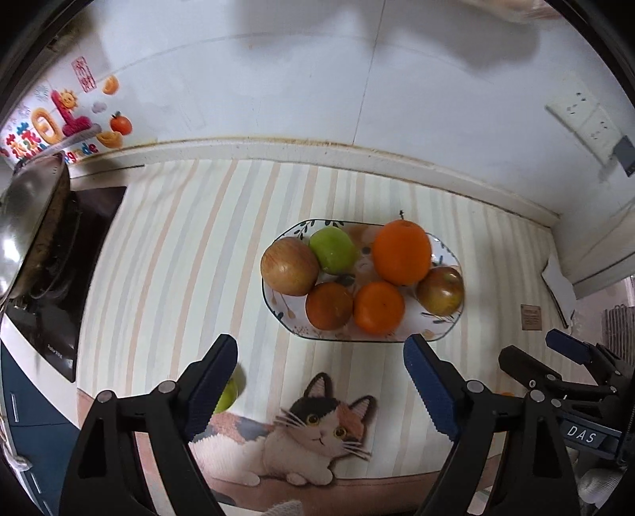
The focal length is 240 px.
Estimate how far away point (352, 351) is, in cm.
29.2
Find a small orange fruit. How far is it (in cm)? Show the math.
Location: (380, 305)
Opposite edges: (366, 332), (390, 284)
Apparent size = sqrt((390 - 366)**2 + (332 - 284)**2) = 54 px
Real size ~ 6.0 cm
Depth = focal length * real size / apparent size = 240 * 6.0 / 54 = 26.7 cm
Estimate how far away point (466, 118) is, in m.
0.253
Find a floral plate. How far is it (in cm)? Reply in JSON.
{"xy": [287, 309], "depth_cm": 29.1}
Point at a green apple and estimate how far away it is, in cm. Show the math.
Location: (333, 248)
Opposite edges: (322, 228), (346, 272)
Apparent size = sqrt((346 - 322)**2 + (272 - 228)**2) = 50 px
Real size ~ 5.8 cm
Depth = focal length * real size / apparent size = 240 * 5.8 / 50 = 27.8 cm
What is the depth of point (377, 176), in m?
0.391
